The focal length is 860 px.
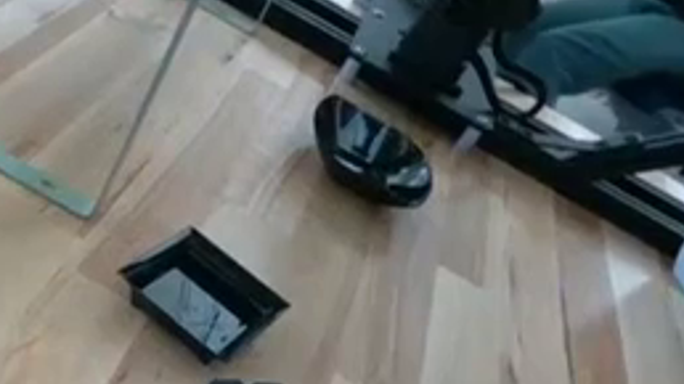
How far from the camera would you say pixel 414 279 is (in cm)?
51.4

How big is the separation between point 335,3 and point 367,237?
12.24 inches

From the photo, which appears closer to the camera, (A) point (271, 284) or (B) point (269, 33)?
(A) point (271, 284)

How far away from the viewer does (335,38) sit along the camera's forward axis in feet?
2.326

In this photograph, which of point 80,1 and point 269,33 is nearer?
point 80,1

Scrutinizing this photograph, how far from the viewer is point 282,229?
48.2cm

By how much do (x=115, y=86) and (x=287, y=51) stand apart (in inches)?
8.03

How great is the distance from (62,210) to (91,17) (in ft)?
0.702

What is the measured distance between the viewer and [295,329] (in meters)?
0.416

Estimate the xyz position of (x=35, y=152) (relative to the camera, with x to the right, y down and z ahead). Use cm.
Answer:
(-15.5, -2.1, 41.9)

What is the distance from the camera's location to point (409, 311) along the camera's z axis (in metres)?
0.483

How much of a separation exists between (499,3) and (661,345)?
10.44 inches

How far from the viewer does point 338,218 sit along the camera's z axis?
0.522 meters

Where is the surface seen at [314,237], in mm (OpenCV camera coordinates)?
(-17, 26, 493)

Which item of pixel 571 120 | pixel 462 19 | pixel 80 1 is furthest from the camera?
pixel 571 120

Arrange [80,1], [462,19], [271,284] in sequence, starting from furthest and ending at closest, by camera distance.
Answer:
1. [462,19]
2. [80,1]
3. [271,284]

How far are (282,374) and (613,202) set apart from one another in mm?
426

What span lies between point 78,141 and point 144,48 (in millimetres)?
140

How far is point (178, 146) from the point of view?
0.496 metres

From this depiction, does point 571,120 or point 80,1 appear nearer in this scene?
point 80,1

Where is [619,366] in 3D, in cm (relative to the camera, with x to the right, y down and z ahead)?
(16.6, 10.9, 55.6)

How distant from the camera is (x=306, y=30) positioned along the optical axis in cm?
70.9

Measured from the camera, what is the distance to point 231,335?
379 mm
